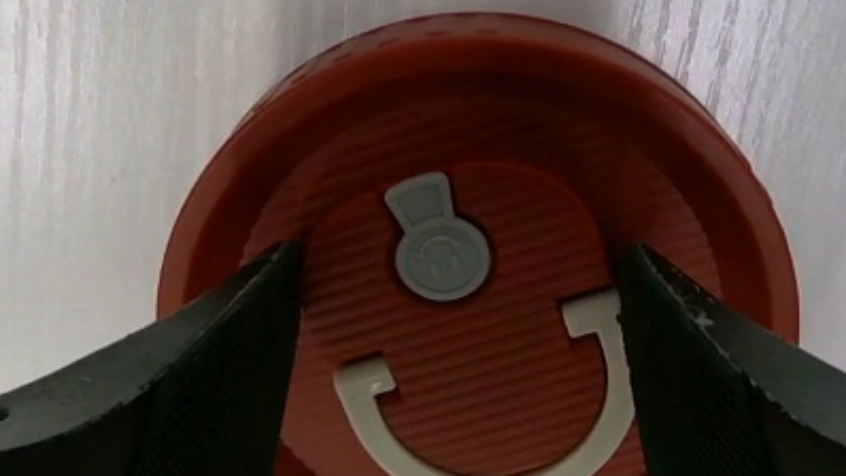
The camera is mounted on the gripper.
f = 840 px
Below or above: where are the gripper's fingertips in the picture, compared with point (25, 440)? Above.
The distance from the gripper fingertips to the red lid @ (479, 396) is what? 0.025 m.
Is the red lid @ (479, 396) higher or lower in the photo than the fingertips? Lower.
